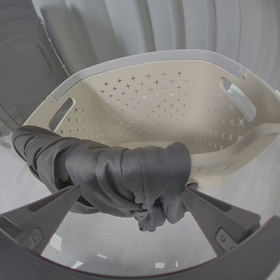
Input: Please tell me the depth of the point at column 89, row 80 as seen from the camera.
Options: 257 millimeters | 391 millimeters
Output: 257 millimeters
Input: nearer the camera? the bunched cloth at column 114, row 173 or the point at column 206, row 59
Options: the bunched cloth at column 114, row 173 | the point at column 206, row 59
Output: the bunched cloth at column 114, row 173
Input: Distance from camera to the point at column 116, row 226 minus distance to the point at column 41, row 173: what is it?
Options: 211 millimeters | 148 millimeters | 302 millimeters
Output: 211 millimeters
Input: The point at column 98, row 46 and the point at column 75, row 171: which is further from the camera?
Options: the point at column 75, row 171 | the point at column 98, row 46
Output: the point at column 98, row 46
